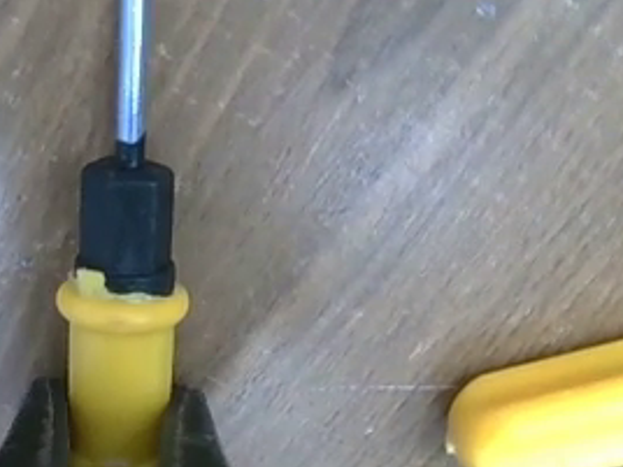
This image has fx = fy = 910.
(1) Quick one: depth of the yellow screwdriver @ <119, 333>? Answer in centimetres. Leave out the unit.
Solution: 12.5
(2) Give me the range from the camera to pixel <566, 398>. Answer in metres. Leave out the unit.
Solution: 0.144
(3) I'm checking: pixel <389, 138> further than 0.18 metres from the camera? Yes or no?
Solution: No
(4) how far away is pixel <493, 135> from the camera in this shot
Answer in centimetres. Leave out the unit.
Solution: 14.1
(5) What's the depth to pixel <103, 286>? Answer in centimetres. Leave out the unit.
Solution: 12.5
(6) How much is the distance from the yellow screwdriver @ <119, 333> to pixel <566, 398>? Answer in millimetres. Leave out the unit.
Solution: 69
